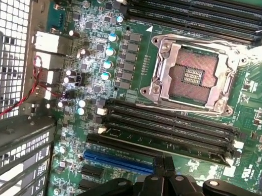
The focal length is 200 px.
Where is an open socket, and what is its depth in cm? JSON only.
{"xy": [192, 75], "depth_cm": 21.2}
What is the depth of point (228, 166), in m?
0.20
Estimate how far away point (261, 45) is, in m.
0.20
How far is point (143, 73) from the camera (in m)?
0.22
